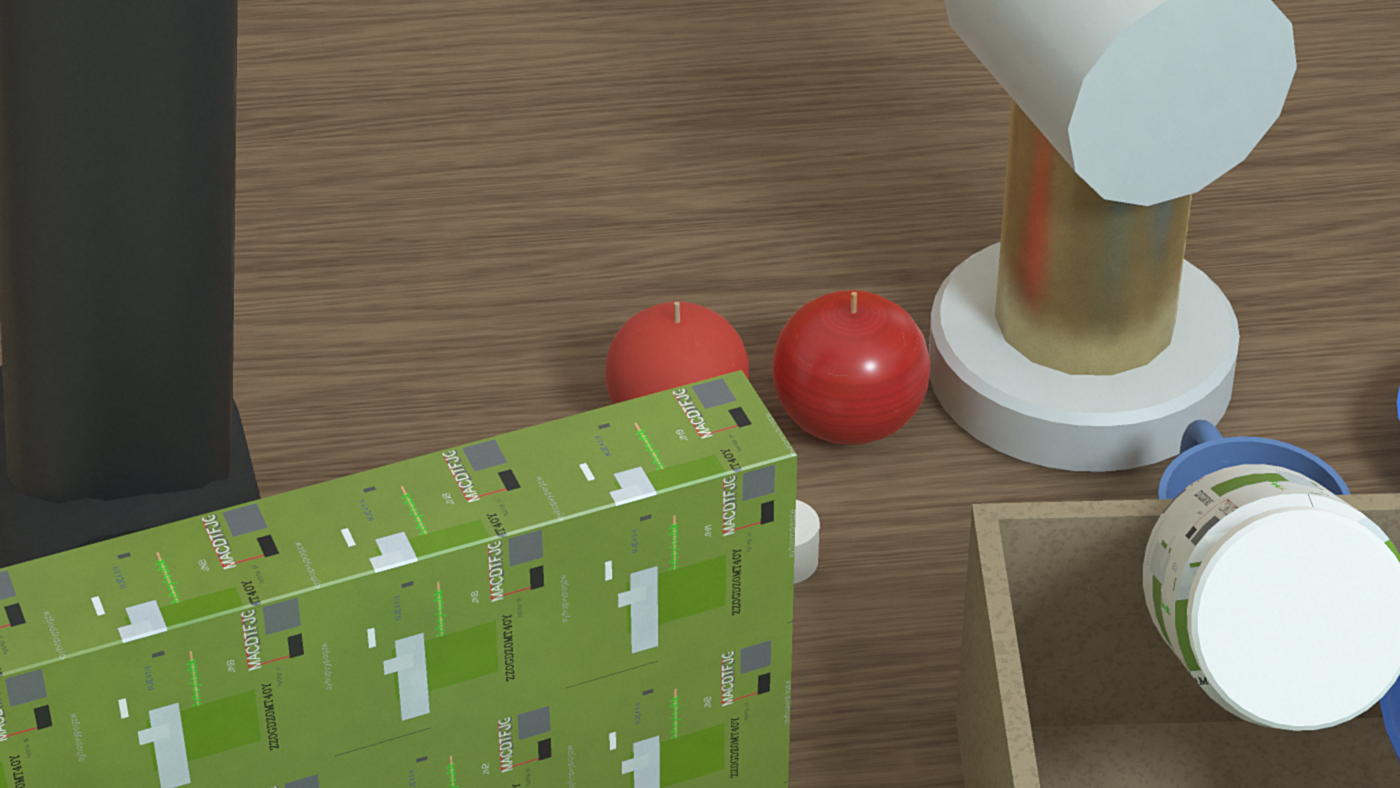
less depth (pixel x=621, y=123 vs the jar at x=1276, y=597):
jar at x=1276, y=597
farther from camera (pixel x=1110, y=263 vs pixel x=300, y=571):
pixel x=1110, y=263
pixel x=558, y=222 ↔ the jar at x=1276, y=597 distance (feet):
1.8
